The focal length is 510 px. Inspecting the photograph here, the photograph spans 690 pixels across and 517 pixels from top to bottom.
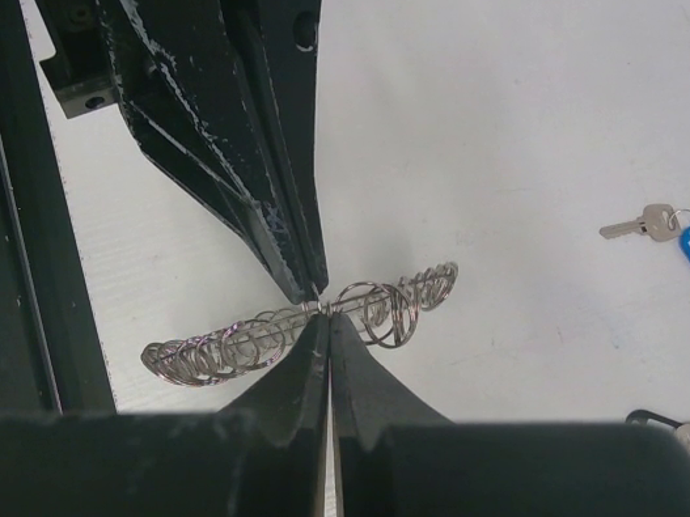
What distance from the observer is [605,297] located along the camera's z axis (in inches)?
12.76

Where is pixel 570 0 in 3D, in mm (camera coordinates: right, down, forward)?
(159, -182, 365)

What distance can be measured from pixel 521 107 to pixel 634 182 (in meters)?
0.089

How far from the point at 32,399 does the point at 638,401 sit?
14.18 inches

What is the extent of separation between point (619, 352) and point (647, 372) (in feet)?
0.067

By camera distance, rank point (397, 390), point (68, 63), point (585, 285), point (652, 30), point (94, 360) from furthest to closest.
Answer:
point (652, 30), point (585, 285), point (94, 360), point (68, 63), point (397, 390)

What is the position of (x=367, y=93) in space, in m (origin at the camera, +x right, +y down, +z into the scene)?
(0.015, -0.109, 0.339)

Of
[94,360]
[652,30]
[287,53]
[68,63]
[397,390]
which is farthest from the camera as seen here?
[652,30]

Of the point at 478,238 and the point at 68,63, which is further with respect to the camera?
the point at 478,238

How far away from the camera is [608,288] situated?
32.5 cm

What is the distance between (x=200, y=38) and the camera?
0.113m

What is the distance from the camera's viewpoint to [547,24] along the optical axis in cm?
36.0

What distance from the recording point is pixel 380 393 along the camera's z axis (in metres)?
0.088

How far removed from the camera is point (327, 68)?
0.341 metres

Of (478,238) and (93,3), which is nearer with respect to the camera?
(93,3)

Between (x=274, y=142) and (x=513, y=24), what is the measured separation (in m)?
0.290

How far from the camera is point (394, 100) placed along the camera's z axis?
340mm

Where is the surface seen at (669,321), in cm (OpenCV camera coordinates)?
(20.5, 4.0, 32.4)

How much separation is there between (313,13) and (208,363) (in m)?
0.129

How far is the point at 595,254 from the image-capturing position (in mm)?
329

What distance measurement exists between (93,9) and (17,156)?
0.234 meters

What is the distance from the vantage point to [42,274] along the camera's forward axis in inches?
11.94

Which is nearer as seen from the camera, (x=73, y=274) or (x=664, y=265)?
(x=73, y=274)
